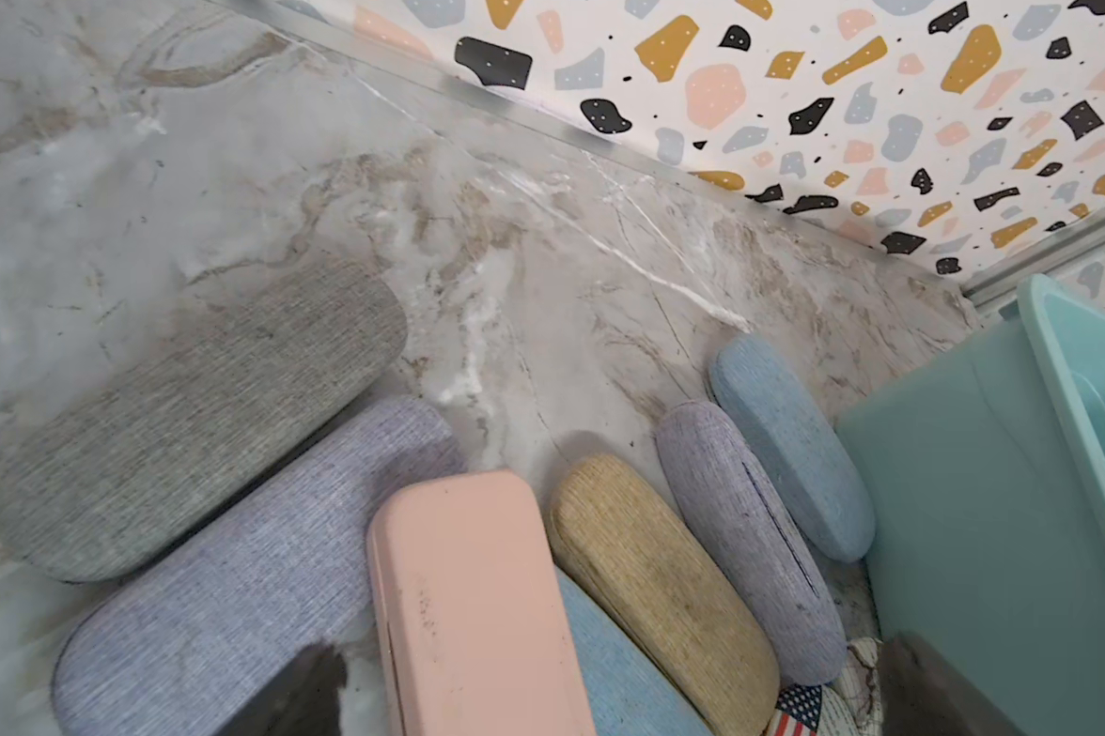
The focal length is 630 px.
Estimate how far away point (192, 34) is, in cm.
33.7
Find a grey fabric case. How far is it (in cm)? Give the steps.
Position in the image: (144, 456)
Endpoints: (157, 358), (244, 485)
Size in the image = √((244 - 157)² + (485 - 358)²) = 154 px
Real size ≈ 5.6 cm
Depth = focal length · real size / size in the image = 630 · 5.6 / 154 = 22.9 cm
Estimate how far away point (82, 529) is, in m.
0.208
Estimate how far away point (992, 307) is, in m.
0.775
